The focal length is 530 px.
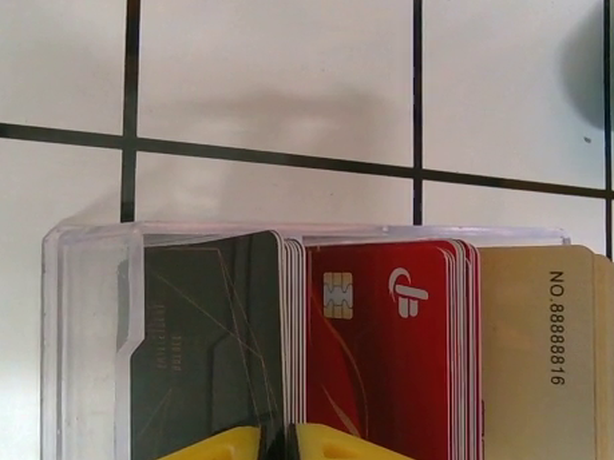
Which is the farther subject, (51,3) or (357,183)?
(357,183)

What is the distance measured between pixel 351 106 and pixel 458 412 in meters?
0.11

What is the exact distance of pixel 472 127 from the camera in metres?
0.20

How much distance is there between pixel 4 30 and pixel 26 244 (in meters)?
0.06

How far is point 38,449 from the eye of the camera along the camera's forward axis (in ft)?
0.43

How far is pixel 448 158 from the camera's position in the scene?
19.9 centimetres

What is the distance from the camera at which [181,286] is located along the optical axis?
103 mm

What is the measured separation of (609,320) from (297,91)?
110 millimetres

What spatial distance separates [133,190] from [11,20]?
54 mm

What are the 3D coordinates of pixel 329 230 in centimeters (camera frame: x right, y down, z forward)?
(0.7, 0.0, 17.1)

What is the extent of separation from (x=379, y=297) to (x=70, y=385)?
0.286ft

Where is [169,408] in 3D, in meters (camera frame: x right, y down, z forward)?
(-0.027, 0.035, 0.100)

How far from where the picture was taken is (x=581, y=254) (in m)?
0.11

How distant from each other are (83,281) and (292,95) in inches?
3.41

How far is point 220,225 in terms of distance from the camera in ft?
0.52

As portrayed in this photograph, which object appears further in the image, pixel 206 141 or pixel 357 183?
pixel 357 183

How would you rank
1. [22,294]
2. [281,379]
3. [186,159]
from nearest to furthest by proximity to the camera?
[281,379]
[22,294]
[186,159]

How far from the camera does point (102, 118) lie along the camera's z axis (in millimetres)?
146

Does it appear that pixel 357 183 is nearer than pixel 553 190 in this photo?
Yes

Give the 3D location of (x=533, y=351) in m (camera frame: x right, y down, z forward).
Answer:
(0.047, 0.025, 0.112)

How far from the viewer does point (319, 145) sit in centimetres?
17.6

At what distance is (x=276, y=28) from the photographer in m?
0.17

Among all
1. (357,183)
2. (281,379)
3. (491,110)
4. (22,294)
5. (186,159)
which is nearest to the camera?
(281,379)
